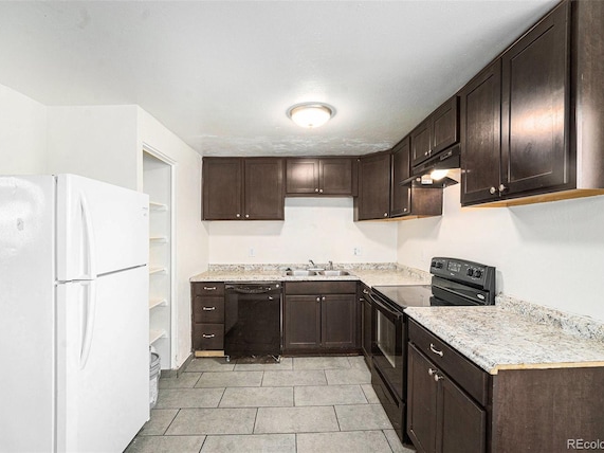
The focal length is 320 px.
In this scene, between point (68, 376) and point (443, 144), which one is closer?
point (68, 376)

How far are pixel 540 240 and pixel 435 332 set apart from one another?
830 mm

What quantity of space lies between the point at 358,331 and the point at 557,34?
308 centimetres

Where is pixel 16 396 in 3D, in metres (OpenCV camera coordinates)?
(-1.36, 0.81, 1.52)

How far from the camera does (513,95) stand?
5.17ft

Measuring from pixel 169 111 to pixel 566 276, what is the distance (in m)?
2.82

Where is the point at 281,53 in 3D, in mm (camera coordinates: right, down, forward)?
(-108, -926, 1728)

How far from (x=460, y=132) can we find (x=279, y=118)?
1.37m

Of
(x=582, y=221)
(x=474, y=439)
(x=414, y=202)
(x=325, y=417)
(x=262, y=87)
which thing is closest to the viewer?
(x=474, y=439)

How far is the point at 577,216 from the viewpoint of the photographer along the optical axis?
5.30 feet

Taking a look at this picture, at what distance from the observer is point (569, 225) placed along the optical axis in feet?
5.44

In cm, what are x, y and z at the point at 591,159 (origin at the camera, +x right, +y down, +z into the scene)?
(111, -26, 126)

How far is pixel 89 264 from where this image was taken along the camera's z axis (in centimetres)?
162

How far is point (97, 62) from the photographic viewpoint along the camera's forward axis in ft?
6.00

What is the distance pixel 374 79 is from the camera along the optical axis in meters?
2.05

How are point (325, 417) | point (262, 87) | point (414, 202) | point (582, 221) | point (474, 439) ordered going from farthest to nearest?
point (414, 202) → point (325, 417) → point (262, 87) → point (582, 221) → point (474, 439)

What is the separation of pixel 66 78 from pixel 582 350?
10.1 feet

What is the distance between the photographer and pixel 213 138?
3.26m

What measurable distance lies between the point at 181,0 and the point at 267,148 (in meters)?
2.34

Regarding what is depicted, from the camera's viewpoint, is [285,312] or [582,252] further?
[285,312]

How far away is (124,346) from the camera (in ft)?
6.35

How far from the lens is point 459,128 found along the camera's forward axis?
211cm

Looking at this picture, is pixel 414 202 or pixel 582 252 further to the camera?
pixel 414 202
